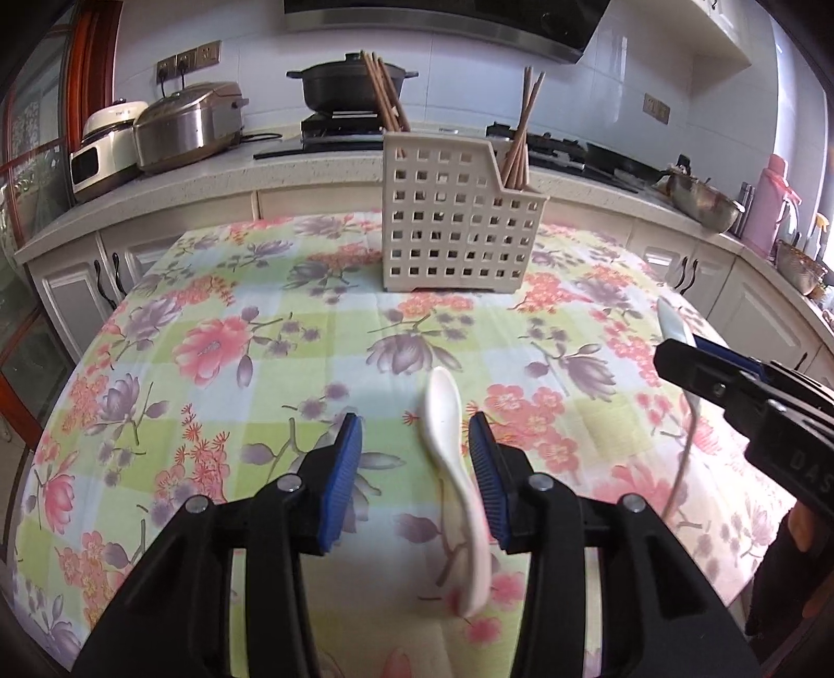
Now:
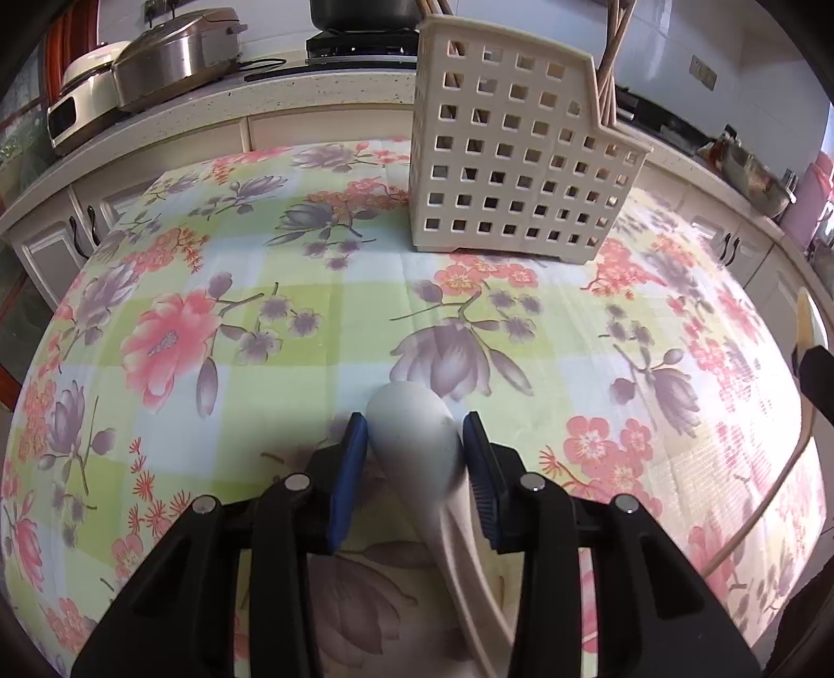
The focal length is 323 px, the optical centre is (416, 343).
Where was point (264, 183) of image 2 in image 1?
[274, 246]
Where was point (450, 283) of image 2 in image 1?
[408, 310]
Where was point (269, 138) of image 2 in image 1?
[275, 209]
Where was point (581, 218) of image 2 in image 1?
[503, 257]
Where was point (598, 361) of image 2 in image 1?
[515, 352]
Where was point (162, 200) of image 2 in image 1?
[190, 254]
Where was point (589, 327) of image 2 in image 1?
[511, 332]
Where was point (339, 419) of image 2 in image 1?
[333, 385]
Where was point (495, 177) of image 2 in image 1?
[434, 235]
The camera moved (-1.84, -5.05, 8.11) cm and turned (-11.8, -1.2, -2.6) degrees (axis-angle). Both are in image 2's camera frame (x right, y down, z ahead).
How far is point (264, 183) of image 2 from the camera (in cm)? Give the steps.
Match in image 1: (274, 246)
Lens distortion: too large to triangulate
Depth by eye ≈ 26.2 cm
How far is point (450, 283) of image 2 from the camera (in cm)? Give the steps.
Match in image 1: (408, 310)
Lens distortion: small
Corrected for the turn = (408, 310) rotated by (11.8, 1.2, 2.6) degrees = (418, 240)
Disparity in y = 240 - 283 = -43 px
Pixels from centre = 240 - 343 = -103 px
Depth = (focal length × move down - pixels from centre × move ahead) / disparity = (323 × (-5.05) - (-103) × 8.11) / (-43) = (-1631.15 - (-835.33)) / (-43) = -795.82 / (-43) = 18.5 cm
